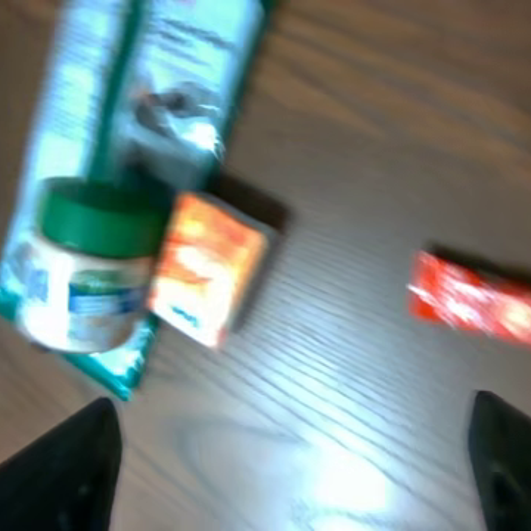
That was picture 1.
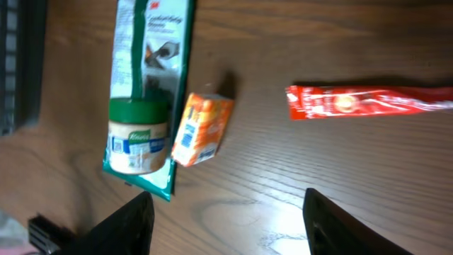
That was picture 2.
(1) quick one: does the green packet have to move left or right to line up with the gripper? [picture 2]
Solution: Right
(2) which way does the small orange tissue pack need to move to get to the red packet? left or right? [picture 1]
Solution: Right
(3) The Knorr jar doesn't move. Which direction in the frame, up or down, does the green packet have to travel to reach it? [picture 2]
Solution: Down
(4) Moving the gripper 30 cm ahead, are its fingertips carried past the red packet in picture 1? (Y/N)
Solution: Y
